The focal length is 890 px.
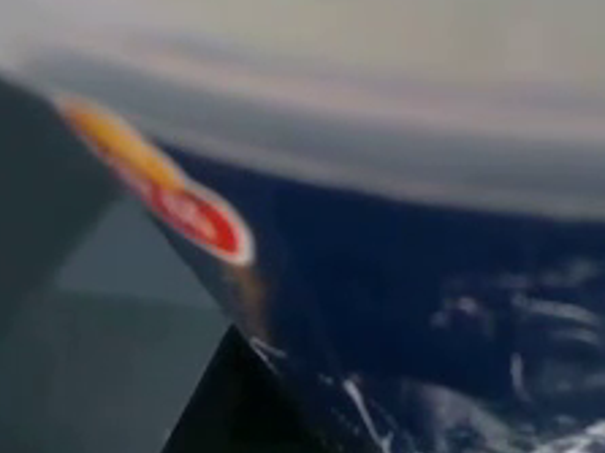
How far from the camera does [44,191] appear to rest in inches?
13.37

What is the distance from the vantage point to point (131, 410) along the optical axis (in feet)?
0.99

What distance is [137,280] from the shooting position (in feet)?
1.06

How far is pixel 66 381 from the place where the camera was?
1.002 ft

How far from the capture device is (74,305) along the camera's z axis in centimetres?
31.9
